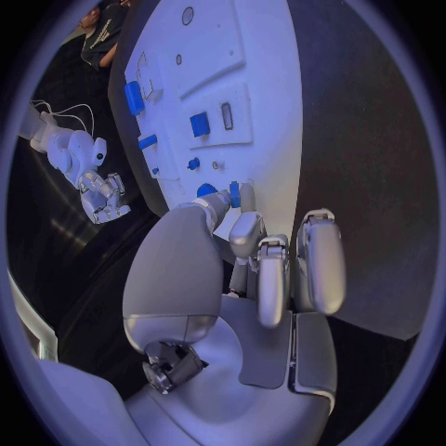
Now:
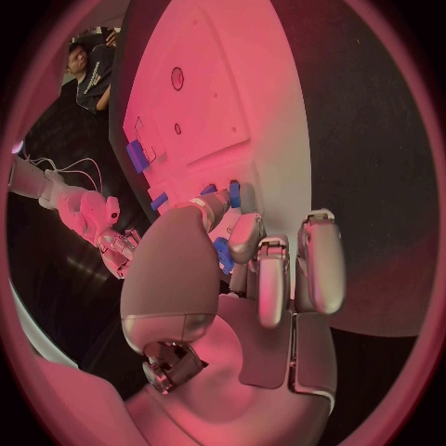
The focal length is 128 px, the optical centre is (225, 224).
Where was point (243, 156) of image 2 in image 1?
[238, 81]
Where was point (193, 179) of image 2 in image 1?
[185, 113]
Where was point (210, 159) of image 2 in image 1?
[205, 88]
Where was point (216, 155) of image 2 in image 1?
[211, 83]
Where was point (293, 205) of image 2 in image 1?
[284, 134]
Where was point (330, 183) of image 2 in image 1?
[324, 110]
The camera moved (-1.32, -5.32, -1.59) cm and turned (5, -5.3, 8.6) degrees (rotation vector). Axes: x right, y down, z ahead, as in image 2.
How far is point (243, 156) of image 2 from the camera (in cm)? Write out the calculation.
Same point in image 1: (238, 81)
Lens distortion: too large to triangulate
Estimated depth ≈ 12.1 cm
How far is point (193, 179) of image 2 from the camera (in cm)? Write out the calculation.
Same point in image 1: (185, 113)
Lens distortion: too large to triangulate
Estimated depth ≈ 18.8 cm
